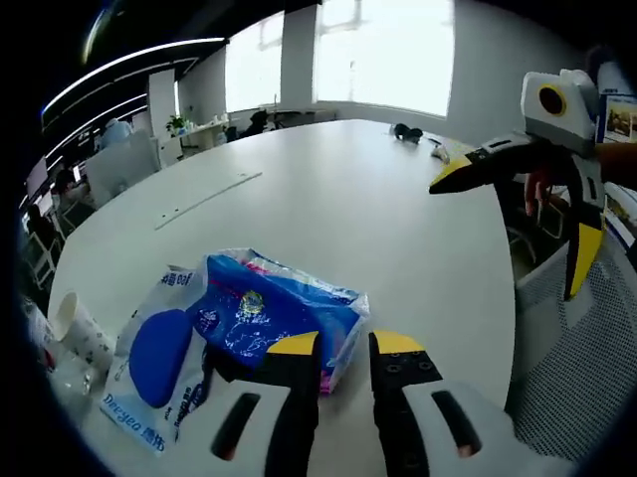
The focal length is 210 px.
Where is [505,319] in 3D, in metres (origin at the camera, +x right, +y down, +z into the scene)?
(0.199, 0.089, 0.179)

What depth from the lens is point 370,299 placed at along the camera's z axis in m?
0.211

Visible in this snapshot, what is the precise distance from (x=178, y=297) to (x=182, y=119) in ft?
12.013

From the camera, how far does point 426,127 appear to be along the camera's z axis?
1.838m

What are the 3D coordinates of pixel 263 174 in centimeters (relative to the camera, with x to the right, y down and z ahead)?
(-18.3, -17.3, 47.9)

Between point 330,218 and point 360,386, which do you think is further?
point 330,218

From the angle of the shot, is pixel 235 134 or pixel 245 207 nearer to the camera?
pixel 245 207

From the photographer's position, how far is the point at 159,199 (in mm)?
402

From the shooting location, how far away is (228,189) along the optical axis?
0.417 meters

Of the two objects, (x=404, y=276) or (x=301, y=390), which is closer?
(x=301, y=390)

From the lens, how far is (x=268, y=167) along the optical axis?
0.521m

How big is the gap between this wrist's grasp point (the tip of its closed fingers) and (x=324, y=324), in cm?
1.3

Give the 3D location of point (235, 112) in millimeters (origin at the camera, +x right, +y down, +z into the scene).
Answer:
(-1382, -1784, 2198)

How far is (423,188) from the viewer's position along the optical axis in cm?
44.6

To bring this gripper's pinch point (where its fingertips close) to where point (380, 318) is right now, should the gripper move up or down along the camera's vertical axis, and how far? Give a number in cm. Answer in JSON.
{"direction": "down", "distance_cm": 2.2}

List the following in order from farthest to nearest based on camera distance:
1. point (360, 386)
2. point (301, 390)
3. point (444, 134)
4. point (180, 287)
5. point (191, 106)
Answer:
point (191, 106), point (444, 134), point (180, 287), point (360, 386), point (301, 390)

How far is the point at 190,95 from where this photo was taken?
3506 mm

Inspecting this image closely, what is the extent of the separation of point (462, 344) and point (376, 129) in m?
1.270

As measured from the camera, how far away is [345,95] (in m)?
2.147

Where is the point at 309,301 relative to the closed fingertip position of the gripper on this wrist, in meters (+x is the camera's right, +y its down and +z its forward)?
(-0.019, -0.007, 0.029)

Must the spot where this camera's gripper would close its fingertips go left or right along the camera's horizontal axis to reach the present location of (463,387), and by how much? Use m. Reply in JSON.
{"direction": "right", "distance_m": 0.047}

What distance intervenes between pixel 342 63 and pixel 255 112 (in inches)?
50.36

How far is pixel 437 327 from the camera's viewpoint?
7.16 inches

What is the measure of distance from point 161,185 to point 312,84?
2.591 m

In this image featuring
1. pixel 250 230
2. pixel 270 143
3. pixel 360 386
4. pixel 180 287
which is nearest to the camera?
pixel 360 386

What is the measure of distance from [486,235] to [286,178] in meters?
0.432

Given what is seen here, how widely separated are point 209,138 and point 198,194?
348.4 centimetres
